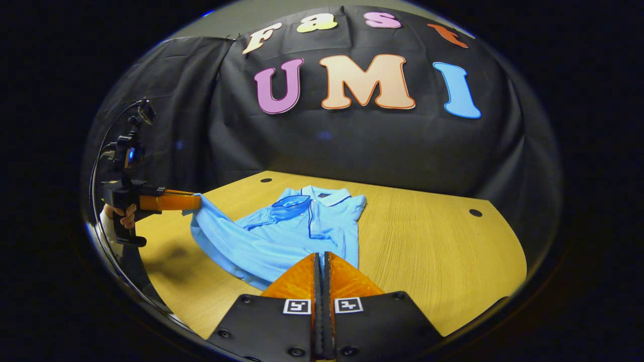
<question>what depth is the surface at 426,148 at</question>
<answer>49 centimeters or so.</answer>
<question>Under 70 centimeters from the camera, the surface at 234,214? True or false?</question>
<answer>true</answer>
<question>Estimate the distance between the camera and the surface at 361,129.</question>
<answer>Depth: 56 centimeters.</answer>
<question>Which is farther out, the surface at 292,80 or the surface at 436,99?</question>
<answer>The surface at 292,80, I'd say.</answer>
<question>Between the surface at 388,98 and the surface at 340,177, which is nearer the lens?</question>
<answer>The surface at 388,98, it seems.</answer>
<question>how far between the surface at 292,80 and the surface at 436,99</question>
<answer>They're about 60 centimeters apart.</answer>
